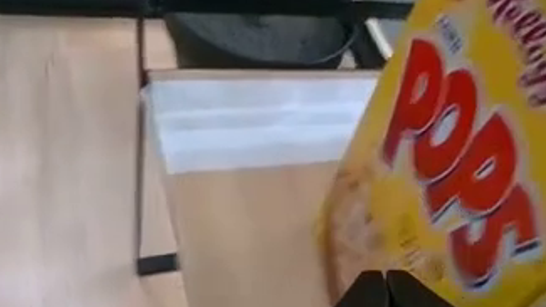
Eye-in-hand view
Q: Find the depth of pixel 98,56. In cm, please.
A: 42.9 cm
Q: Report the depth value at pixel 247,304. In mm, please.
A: 158 mm
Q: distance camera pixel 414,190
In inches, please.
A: 4.7 in
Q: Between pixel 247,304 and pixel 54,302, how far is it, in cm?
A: 18.0 cm
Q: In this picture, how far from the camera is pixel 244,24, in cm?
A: 34.6 cm
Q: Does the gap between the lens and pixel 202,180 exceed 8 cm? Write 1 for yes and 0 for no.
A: 1
